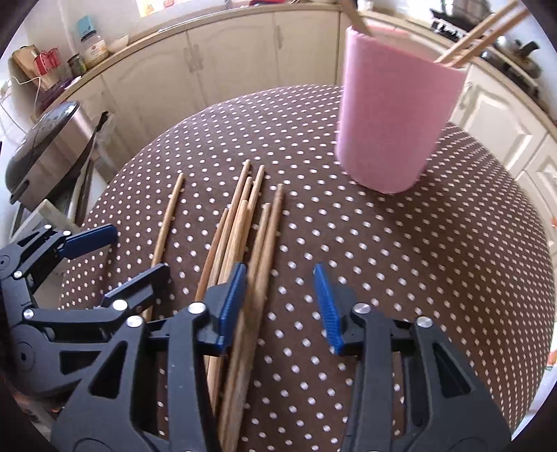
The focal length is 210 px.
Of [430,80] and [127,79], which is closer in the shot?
[430,80]

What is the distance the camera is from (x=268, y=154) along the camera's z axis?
0.179 metres

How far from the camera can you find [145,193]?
0.167 m

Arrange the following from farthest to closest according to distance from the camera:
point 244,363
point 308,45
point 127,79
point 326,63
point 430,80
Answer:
1. point 326,63
2. point 308,45
3. point 127,79
4. point 244,363
5. point 430,80

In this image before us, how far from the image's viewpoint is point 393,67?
0.254 ft

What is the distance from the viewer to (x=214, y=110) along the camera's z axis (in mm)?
228

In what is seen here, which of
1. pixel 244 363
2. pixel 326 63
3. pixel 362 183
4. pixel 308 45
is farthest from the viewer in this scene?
pixel 326 63

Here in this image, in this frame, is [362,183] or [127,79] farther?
[127,79]

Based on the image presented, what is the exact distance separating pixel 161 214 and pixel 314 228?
0.392ft

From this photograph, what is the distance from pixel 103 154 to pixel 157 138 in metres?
0.719

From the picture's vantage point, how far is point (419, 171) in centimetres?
13.5

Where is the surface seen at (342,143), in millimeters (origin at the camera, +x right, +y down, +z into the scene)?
(49, -56, 158)

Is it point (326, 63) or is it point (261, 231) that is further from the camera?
point (326, 63)

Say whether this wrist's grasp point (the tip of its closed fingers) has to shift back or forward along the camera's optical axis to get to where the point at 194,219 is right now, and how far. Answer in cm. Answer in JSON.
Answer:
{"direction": "forward", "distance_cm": 2.1}

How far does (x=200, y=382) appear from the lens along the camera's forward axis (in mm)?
46

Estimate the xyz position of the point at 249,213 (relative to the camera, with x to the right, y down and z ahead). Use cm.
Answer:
(-2.1, -0.1, 14.4)

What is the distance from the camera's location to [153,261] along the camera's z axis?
0.426ft

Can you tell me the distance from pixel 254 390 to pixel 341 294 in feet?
0.245

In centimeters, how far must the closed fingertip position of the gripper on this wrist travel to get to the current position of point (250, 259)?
2.1

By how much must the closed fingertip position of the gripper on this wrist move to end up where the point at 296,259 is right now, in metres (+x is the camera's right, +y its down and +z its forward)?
(0.009, -0.009, 0.001)

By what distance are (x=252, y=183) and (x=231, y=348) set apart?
117 millimetres

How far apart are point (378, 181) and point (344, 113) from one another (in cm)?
5.5

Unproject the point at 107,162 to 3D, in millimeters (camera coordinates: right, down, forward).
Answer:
(-712, -216, 659)

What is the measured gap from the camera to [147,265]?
0.132 meters

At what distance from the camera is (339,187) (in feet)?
0.515

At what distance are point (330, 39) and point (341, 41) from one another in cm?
7.1

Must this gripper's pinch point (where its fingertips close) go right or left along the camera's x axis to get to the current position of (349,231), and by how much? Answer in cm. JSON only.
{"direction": "right", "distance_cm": 4.5}
